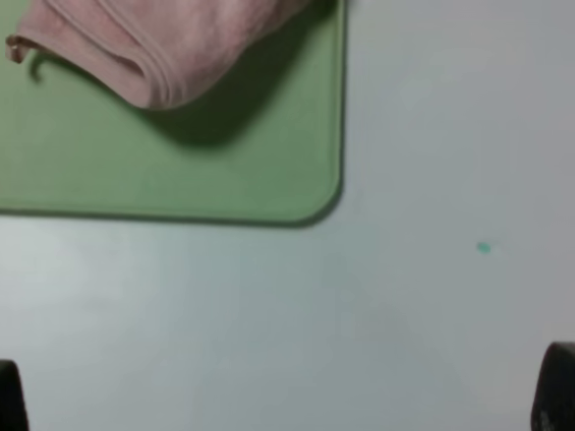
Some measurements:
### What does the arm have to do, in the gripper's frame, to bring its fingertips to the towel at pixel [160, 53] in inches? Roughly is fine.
left by 2 inches, then up by 2 inches, then forward by 10 inches

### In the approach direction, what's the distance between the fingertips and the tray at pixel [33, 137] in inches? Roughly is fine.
12 inches

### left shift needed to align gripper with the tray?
yep

